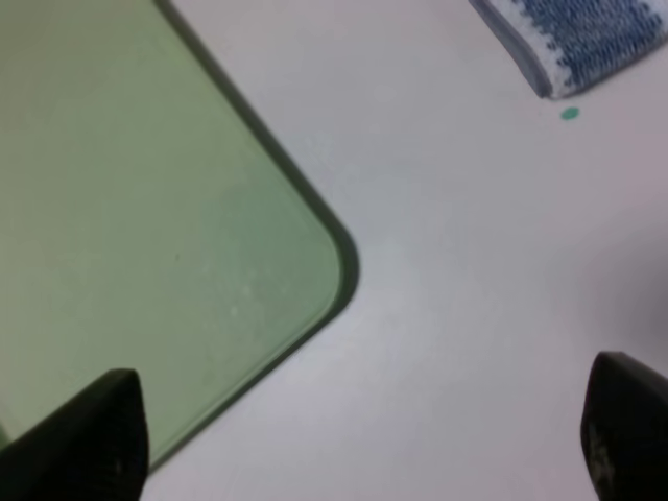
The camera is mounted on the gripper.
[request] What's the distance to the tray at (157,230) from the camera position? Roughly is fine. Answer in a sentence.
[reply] In camera coordinates, the tray at (157,230) has a depth of 39 centimetres.
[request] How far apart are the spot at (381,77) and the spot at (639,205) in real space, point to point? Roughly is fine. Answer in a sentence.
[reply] The 3D distance between the spot at (381,77) and the spot at (639,205) comes to 14 centimetres.
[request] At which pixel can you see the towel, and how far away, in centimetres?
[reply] (585,37), 29 centimetres
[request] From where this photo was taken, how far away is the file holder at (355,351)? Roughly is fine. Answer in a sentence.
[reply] I don't see any file holder in this image.
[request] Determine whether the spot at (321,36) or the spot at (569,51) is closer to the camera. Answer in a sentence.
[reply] In this photo, of the spot at (321,36) and the spot at (569,51), the one closer to the camera is the spot at (569,51).
